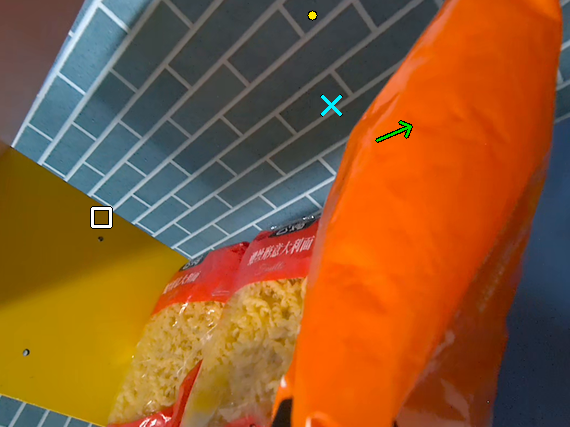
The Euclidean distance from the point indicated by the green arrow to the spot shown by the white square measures 47.3 cm.
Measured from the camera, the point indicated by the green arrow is 7.2 cm away.
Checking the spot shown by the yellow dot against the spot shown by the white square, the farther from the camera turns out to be the spot shown by the white square.
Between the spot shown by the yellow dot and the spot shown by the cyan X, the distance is 10.1 cm.
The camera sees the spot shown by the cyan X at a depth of 44.1 cm.
